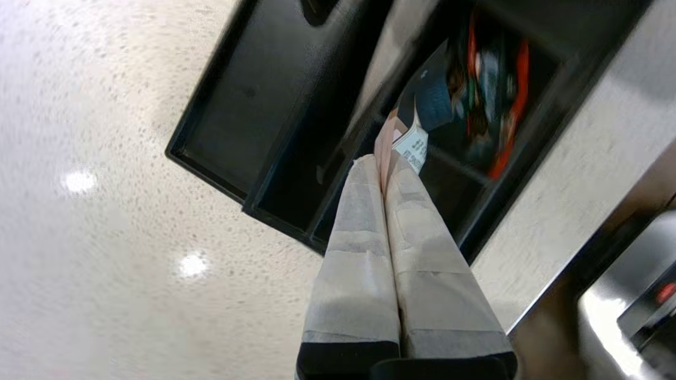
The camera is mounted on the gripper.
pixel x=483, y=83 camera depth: 224 millimeters
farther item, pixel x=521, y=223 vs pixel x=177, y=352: pixel x=177, y=352
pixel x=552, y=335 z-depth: 1051 millimeters
